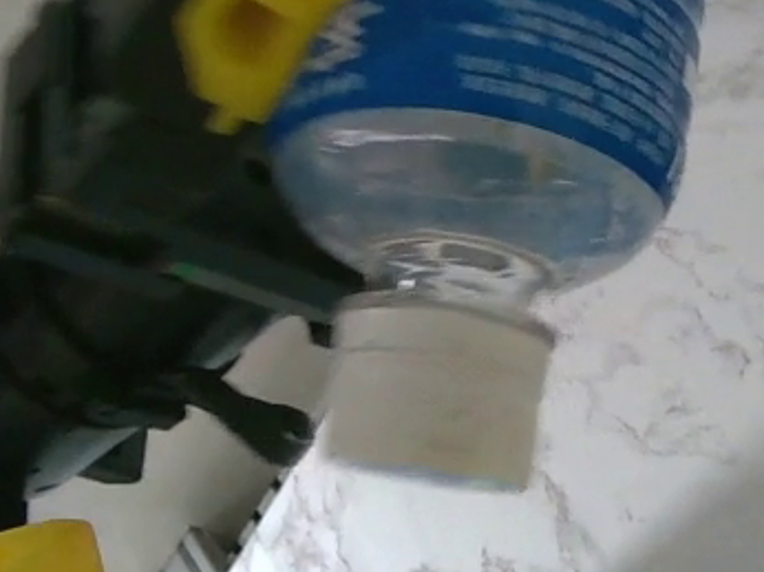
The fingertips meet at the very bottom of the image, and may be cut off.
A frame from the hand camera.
what correction lines the end effector up with the blue-labelled plastic bottle at pixel (478, 138)? horizontal and vertical
Give it in m. Tell me briefly. Answer: Shift 0.01 m to the right and 0.04 m up.
How far must the end effector move forward until its tips are level with the blue-labelled plastic bottle at pixel (478, 138) in m? Tell me briefly. Answer: Close to 0.04 m.
